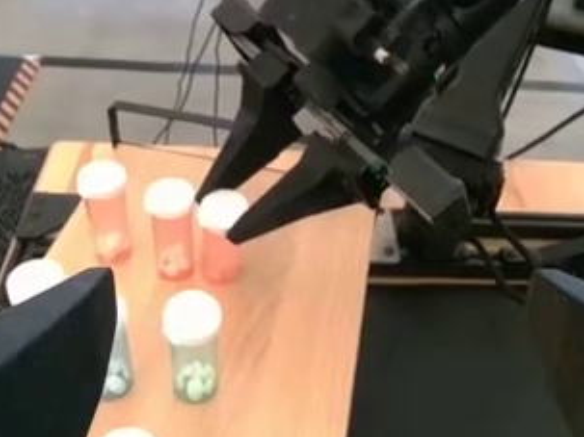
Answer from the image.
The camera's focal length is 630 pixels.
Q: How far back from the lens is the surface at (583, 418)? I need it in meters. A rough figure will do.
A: 0.09 meters
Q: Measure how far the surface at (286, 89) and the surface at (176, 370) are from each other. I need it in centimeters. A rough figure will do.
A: 16 centimeters
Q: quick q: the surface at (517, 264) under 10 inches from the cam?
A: No
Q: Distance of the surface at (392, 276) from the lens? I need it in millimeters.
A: 582 millimeters
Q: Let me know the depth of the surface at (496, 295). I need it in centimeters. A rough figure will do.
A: 58 centimeters
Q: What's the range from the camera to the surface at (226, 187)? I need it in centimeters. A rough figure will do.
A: 35 centimeters
